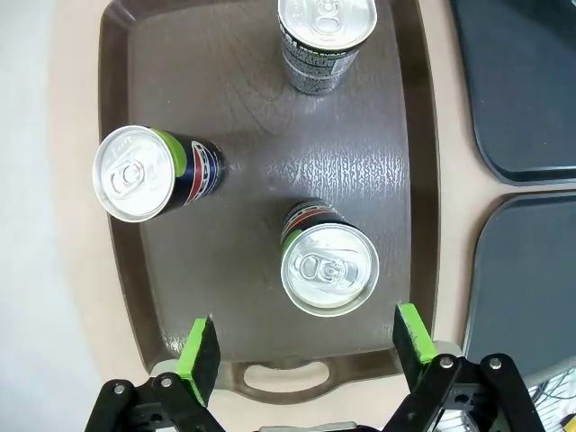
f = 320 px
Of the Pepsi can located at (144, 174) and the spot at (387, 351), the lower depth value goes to the Pepsi can located at (144, 174).
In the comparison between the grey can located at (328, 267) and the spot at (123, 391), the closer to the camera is the spot at (123, 391).
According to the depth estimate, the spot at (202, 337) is 12 cm from the camera.
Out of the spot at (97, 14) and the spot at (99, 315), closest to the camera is the spot at (97, 14).
